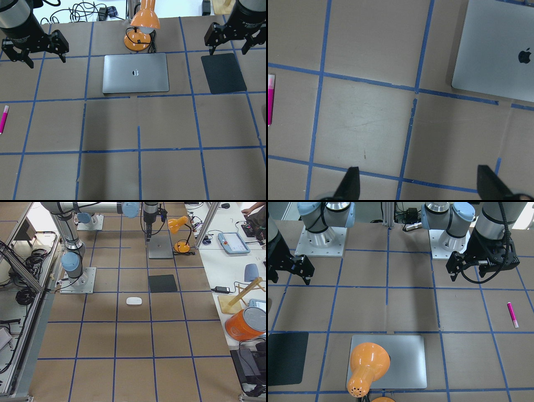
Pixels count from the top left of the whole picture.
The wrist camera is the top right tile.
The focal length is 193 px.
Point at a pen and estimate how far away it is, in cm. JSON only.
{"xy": [270, 100], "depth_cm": 48.5}
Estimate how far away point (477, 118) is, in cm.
48.4
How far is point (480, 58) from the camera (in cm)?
45.8
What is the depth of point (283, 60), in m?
0.48
